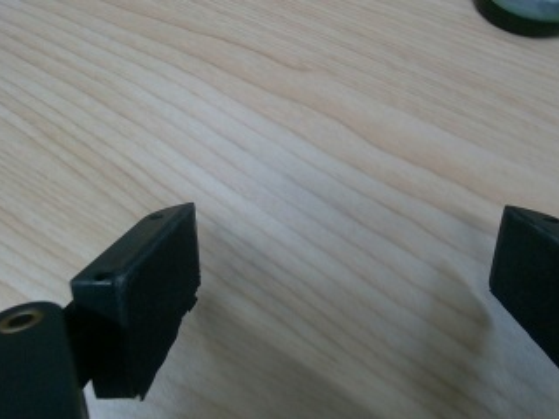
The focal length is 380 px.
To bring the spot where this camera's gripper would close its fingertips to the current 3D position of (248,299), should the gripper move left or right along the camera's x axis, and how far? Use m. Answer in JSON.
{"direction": "left", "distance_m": 0.025}

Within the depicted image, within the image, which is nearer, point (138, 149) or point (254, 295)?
point (254, 295)

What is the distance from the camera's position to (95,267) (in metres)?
0.07

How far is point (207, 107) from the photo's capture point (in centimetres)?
14.1

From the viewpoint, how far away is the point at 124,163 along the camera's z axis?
131mm

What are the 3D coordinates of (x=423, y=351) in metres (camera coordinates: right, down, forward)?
(0.038, 0.038, 0.098)

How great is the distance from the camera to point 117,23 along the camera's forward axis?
165 millimetres

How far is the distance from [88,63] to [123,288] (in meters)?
0.12

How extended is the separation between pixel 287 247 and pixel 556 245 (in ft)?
0.22

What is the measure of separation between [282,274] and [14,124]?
0.365ft

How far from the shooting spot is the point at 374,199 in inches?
4.69

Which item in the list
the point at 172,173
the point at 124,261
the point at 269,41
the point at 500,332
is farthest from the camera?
the point at 269,41

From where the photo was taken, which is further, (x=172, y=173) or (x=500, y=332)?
(x=172, y=173)

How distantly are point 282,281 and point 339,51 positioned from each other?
0.10m

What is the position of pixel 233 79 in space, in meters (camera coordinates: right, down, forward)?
(-0.017, -0.050, 0.147)

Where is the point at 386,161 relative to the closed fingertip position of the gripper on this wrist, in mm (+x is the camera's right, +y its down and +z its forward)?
(19, -23, 14)

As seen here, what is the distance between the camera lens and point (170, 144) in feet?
0.44

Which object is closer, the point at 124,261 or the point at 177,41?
the point at 124,261

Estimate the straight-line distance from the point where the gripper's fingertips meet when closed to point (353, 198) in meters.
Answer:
0.01

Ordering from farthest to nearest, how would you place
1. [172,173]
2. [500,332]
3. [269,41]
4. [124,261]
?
[269,41]
[172,173]
[500,332]
[124,261]

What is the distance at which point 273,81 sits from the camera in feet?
0.48

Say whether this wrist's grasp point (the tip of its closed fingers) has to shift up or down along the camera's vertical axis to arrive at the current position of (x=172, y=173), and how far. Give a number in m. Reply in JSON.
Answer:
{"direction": "up", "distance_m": 0.018}

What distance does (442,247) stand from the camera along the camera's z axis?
11.1 cm

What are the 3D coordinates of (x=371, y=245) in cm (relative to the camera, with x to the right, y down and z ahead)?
(2.8, 1.1, 11.2)

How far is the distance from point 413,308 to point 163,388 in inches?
2.72

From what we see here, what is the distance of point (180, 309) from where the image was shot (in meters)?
0.09

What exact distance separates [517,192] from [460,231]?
0.03 meters
